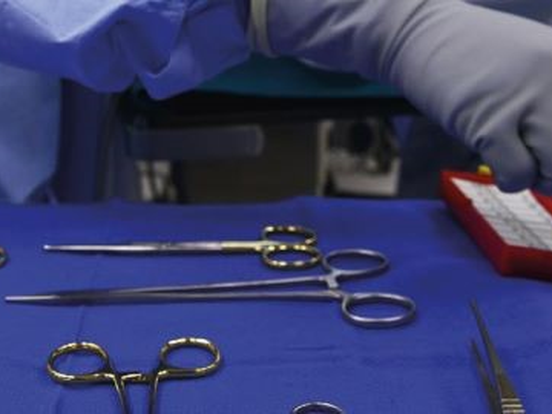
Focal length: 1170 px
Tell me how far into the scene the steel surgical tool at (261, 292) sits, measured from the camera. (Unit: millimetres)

approx. 552 mm

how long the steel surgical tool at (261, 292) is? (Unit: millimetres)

approx. 189 mm

